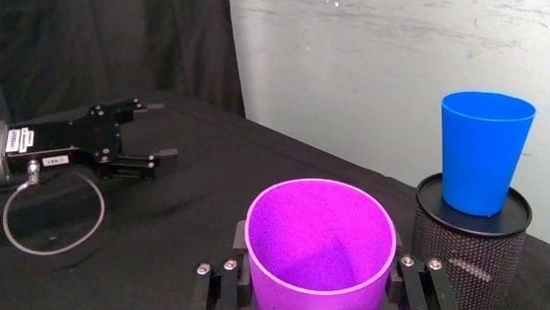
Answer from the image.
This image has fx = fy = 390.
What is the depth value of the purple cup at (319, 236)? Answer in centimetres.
around 16.6 cm
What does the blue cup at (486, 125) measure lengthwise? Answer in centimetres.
around 9.5 cm
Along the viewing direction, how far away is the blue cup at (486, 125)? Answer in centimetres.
around 25.7 cm
